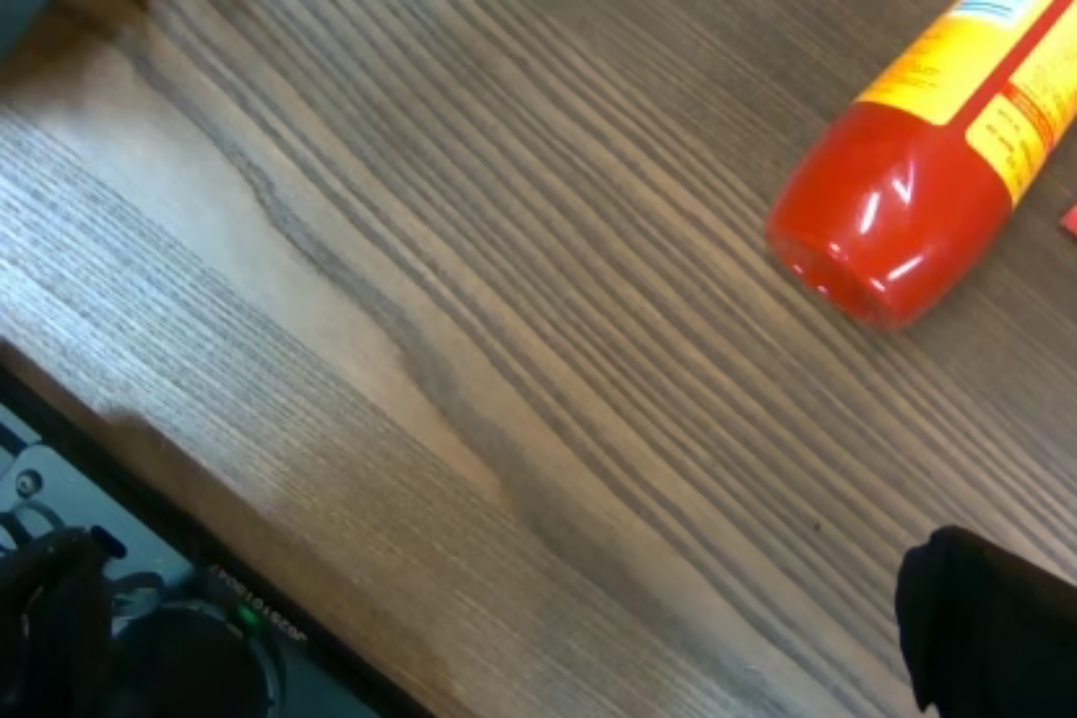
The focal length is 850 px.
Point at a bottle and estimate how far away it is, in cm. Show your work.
Pixel: (917, 172)
Endpoints: (947, 11), (1073, 115)
Size in pixels = sqrt((1073 - 947)^2 + (115 - 11)^2) = 163 px
True size: about 5.0 cm
Distance from the camera = focal length * true size / size in pixels = 850 * 5.0 / 163 = 26.1 cm
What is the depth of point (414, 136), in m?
0.312
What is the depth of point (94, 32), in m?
0.315
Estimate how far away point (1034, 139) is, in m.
0.253
